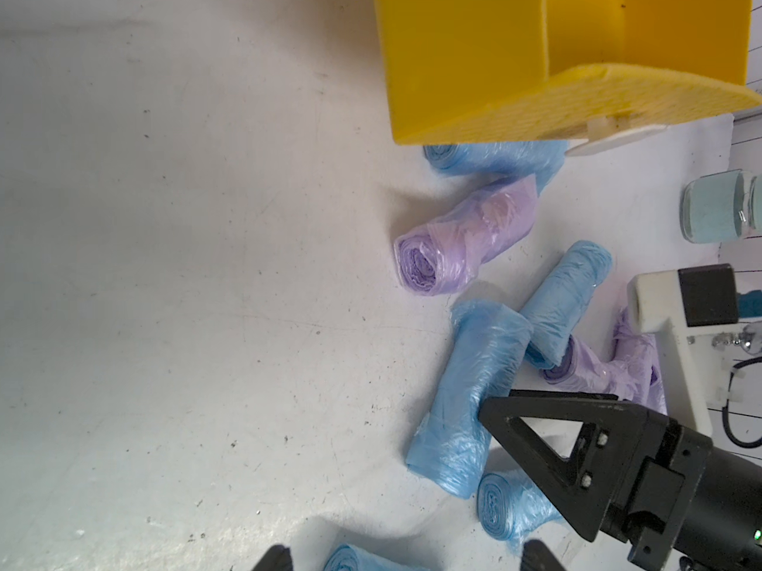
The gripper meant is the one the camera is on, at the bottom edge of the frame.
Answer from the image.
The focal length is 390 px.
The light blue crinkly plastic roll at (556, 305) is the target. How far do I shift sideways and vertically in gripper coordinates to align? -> 4.6 in right, then 0.9 in down
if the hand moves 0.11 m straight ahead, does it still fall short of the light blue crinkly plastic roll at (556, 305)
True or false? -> true
